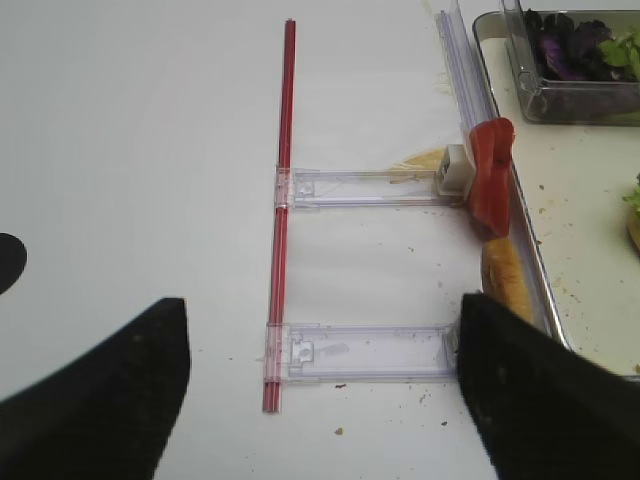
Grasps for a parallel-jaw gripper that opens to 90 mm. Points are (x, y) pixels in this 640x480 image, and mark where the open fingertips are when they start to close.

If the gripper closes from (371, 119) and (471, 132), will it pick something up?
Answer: No

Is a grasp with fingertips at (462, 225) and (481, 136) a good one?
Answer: No

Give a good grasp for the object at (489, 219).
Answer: [[440, 138], [526, 203]]

